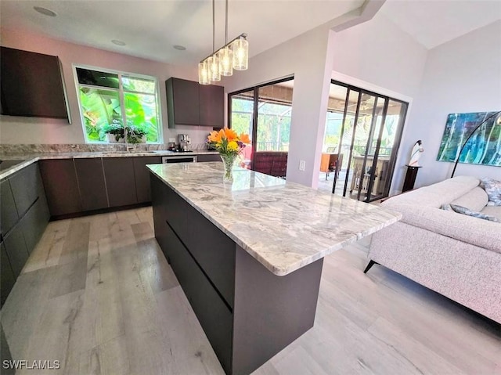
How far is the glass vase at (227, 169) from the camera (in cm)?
165.1
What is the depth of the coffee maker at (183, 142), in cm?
409.4
